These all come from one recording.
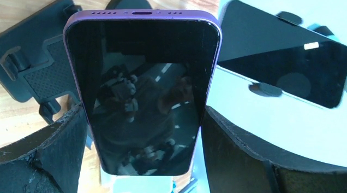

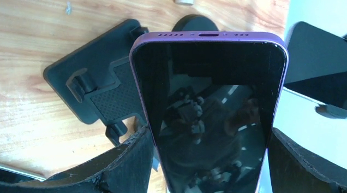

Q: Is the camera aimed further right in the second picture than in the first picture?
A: no
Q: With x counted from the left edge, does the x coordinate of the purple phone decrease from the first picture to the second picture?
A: no
